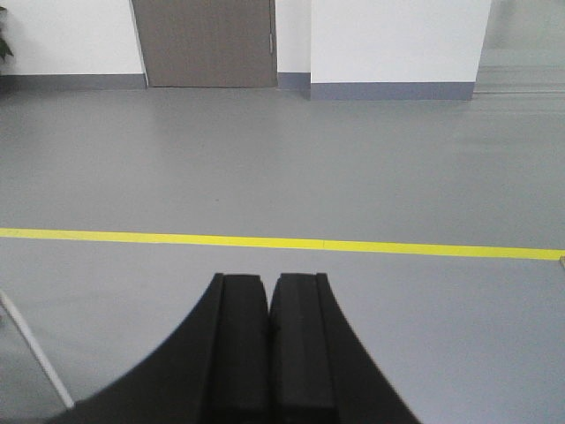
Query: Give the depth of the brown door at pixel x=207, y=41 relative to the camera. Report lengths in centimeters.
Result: About 291.7 cm.
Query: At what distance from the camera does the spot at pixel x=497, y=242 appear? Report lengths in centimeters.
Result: It's 148.3 cm away.
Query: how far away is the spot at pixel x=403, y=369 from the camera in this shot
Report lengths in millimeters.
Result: Looks like 1093 mm.
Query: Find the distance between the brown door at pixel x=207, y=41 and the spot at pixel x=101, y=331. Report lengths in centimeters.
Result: Just about 216.9 cm.
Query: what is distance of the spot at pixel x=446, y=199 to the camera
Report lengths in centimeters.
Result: That's 172.6 cm.
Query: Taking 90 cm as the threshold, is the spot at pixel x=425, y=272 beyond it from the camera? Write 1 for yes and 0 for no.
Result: 1
